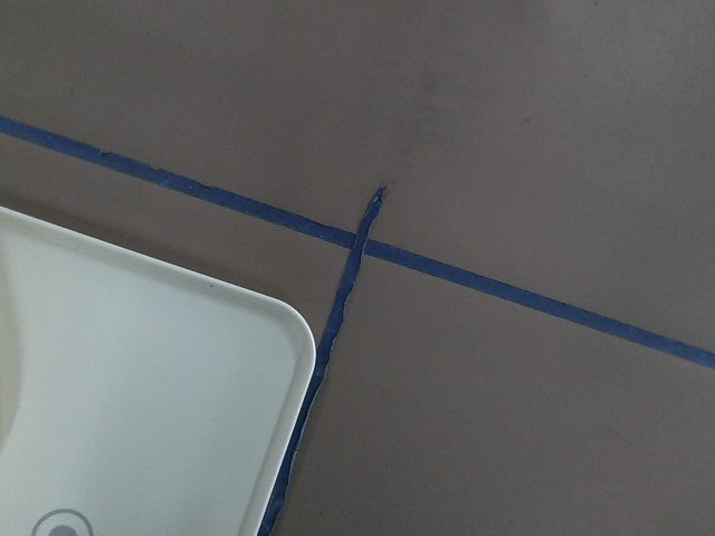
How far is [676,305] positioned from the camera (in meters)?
0.339

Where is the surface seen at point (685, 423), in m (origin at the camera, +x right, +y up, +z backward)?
(0.213, -0.099, -0.336)

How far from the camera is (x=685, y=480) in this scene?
0.335 meters

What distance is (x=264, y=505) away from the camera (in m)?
0.310

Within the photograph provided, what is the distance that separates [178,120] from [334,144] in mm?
97

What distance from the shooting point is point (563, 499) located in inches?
12.93

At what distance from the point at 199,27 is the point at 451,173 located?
18.2 cm

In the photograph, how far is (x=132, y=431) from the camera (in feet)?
1.014

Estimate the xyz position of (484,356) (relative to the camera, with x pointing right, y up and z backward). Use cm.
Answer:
(8.0, -5.4, -32.8)

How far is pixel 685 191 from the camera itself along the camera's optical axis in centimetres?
34.2

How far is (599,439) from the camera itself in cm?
33.2

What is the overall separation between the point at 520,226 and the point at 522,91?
0.088 m

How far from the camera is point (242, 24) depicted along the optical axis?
32.5 centimetres

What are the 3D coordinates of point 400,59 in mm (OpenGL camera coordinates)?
(27, 135, -332)

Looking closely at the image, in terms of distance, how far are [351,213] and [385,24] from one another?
0.407 feet

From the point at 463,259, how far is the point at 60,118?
0.859ft

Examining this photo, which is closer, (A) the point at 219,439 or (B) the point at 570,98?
(A) the point at 219,439

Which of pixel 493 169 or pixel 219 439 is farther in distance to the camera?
pixel 493 169

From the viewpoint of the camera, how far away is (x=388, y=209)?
32.7 cm

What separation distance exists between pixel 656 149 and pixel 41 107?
0.390m
